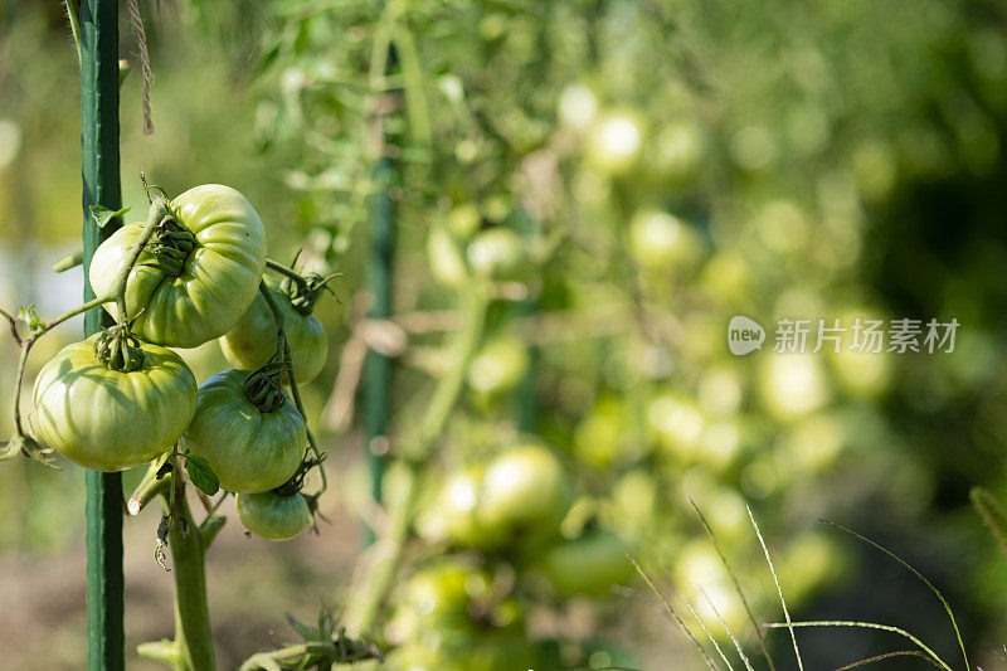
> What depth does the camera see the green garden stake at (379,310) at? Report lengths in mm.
It's roughly 1094 mm from the lens.
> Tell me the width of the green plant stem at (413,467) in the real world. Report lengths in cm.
Somewhere near 1.9 cm.
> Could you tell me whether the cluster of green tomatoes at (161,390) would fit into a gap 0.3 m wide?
Yep.
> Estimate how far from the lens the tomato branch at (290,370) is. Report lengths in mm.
It's about 628 mm away.
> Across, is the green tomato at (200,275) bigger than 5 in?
Nope.
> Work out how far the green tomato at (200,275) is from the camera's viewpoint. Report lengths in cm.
It's roughly 59.4 cm from the lens.
